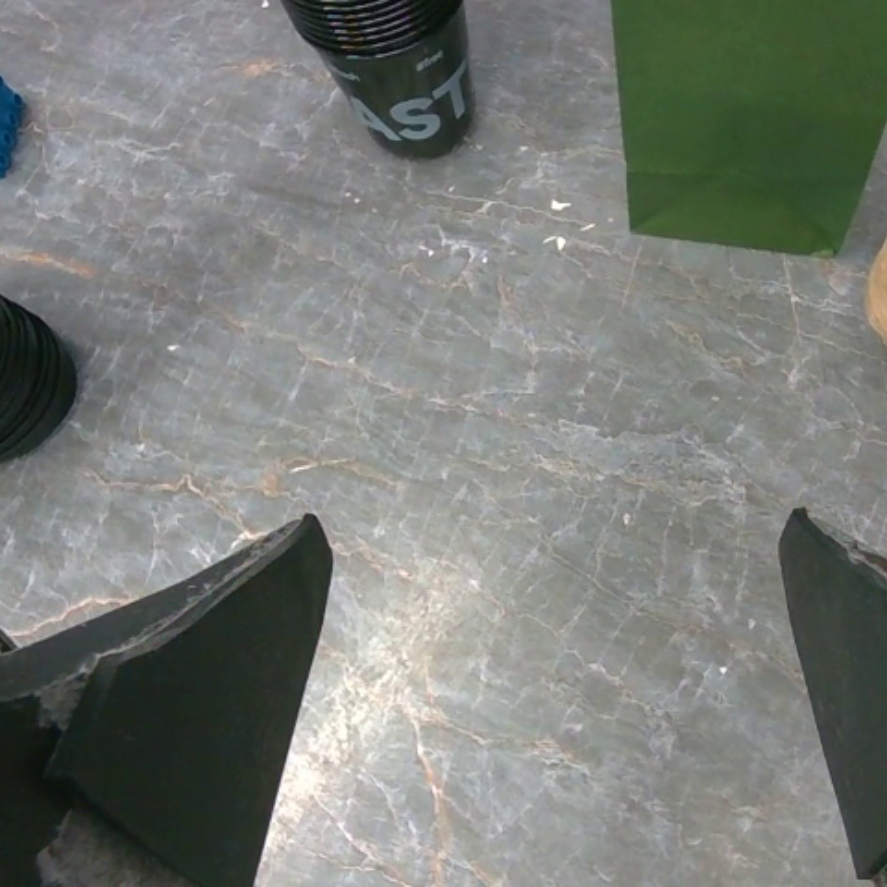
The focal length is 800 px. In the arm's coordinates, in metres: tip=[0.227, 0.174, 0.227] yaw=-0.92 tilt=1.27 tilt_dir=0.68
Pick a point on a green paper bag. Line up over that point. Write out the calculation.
Green paper bag: at (758, 78)
Where the gripper would land: (614, 668)
Offset right in the image ~ 0.069 m
Offset up in the image ~ 0.210 m
Image right, in the arm's axes = (cos(yaw), sin(yaw)) = (cos(-0.92), sin(-0.92)) = (0.606, -0.796)
Image up, in the arm's axes = (-sin(yaw), cos(yaw)) = (0.796, 0.606)
Move = offset right * image right + offset up * image up = 0.069 * (0.606, -0.796) + 0.210 * (0.796, 0.606) = (0.209, 0.072) m
Goal = tip + move = (0.227, 0.174) + (0.209, 0.072) = (0.436, 0.246) m
Length of the move = sqrt(0.209**2 + 0.072**2) = 0.221 m
Lined up before moving (within 0.02 m)? 0.221 >= 0.02, so no
